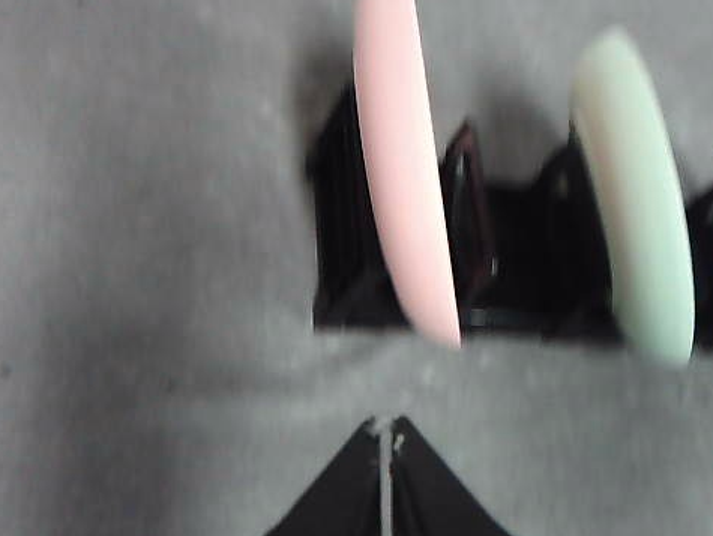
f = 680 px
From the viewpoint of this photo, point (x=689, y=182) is 57.8 centimeters away.
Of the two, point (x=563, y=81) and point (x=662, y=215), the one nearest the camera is point (x=662, y=215).
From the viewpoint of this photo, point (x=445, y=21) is 55.7 centimeters away.
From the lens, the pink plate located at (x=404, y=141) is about 27.0 centimeters away.
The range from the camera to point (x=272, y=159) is 43.2 centimeters.
